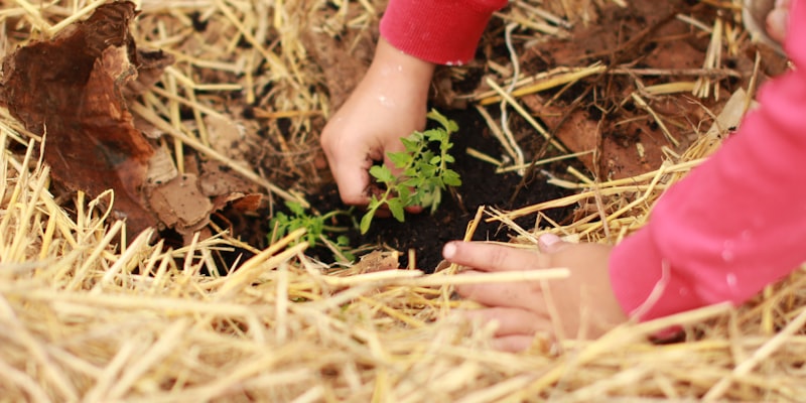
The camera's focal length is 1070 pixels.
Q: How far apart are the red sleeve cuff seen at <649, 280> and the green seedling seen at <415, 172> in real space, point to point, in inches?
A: 8.4
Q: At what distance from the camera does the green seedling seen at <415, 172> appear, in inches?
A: 32.5
